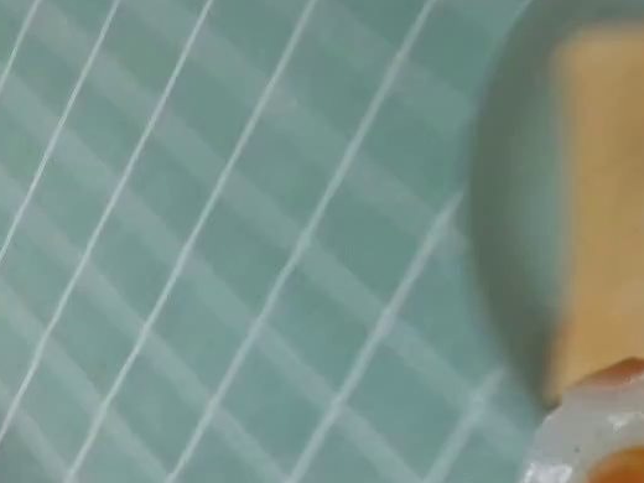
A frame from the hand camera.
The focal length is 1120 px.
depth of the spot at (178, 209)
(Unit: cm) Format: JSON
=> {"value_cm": 49.0}
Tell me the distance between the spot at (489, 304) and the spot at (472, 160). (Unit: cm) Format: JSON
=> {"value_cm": 5.2}
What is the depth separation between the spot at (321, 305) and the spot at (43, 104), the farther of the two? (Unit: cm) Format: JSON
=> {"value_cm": 12.6}
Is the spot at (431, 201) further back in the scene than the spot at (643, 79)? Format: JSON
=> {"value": true}
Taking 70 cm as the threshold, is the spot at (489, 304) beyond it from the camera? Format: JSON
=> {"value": false}
